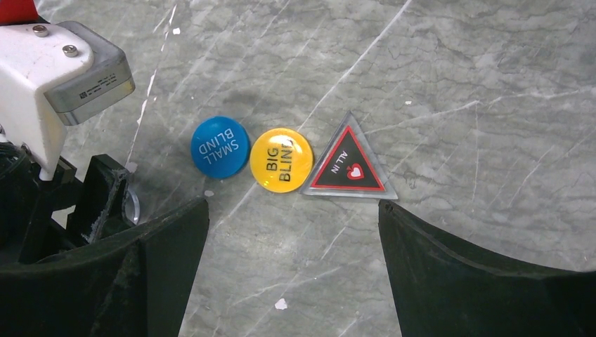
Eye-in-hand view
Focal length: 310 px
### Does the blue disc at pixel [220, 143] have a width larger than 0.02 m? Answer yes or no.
yes

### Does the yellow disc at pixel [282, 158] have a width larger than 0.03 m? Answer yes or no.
yes

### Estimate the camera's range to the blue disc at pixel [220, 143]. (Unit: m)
0.245 m

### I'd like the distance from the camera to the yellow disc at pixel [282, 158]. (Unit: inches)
9.2 in

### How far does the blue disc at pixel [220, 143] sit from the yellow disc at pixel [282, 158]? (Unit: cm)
5.3 cm

